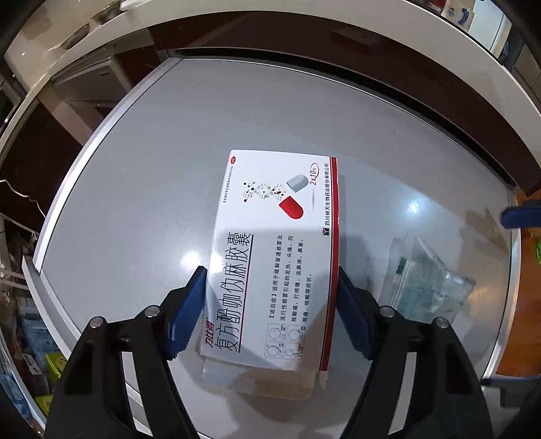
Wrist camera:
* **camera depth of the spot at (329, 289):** 9.7 cm
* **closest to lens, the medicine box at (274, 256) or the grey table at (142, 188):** the medicine box
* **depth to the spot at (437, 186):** 13.5 cm
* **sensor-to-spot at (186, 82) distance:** 19.3 cm
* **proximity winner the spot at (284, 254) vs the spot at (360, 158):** the spot at (284, 254)
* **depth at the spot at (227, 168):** 12.3 cm
